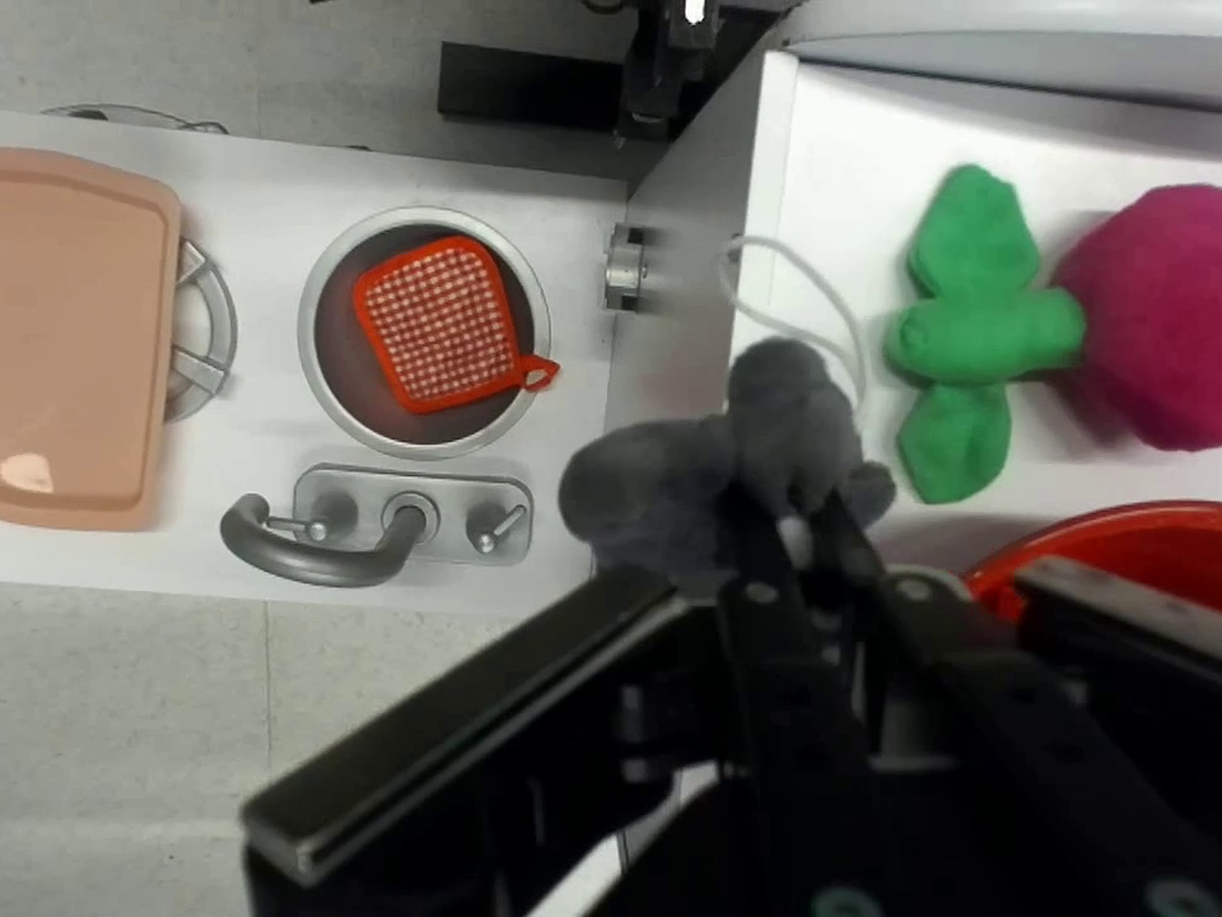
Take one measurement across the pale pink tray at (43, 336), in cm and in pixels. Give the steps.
Actual span ≈ 22.7 cm
Opposite edges: (28, 524), (56, 153)
Span in pixels = √((56 - 28)² + (524 - 153)²) = 372 px
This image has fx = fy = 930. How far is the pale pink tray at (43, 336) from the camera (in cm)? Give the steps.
Distance from the camera = focal length · actual span / span in pixels = 930 · 22.7 / 372 = 56.8 cm
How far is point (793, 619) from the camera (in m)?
0.120
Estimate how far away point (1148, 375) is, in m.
0.218
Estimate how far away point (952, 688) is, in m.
0.100
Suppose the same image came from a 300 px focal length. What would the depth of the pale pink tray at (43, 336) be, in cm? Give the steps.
Distance from the camera = focal length · actual span / span in pixels = 300 · 22.7 / 372 = 18.3 cm
